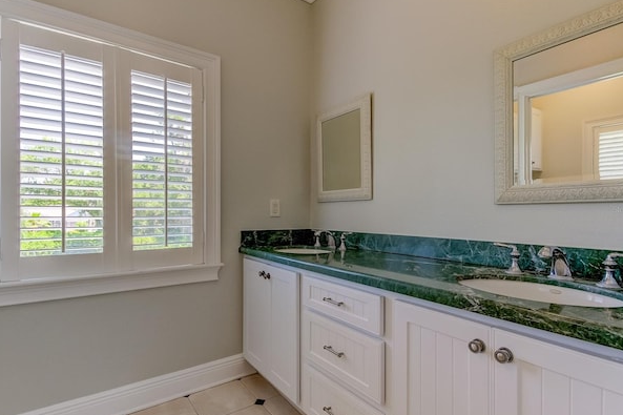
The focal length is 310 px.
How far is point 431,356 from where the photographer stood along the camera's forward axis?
0.97 meters

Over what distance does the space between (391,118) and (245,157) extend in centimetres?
100

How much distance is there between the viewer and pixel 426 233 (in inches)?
64.0

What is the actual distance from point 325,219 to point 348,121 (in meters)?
0.72

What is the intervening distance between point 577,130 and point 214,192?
182 centimetres

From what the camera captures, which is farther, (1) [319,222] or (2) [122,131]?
(1) [319,222]

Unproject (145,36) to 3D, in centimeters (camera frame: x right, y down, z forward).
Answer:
(-93, -96, 178)

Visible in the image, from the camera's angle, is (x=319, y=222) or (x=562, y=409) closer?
(x=562, y=409)

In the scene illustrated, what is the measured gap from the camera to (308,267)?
1447mm

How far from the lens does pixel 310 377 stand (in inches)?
58.0

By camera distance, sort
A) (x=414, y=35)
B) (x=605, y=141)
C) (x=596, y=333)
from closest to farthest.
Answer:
(x=596, y=333) → (x=605, y=141) → (x=414, y=35)

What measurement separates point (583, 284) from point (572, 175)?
1.29ft

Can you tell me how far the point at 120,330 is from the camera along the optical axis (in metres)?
1.73

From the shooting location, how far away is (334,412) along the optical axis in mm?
1326

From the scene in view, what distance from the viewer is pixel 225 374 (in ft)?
6.73

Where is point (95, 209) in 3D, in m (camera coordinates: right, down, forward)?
(-1.11, 0.01, 1.62)

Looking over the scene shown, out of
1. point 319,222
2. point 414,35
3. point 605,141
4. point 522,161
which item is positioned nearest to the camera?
point 605,141

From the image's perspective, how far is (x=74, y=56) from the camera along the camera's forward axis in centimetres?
158

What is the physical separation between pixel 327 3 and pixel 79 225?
2.17m

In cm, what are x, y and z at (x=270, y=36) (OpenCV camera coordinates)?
(-29, -124, 228)

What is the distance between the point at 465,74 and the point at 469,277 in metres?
0.94

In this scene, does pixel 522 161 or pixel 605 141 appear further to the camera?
pixel 522 161

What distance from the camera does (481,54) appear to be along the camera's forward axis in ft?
4.61
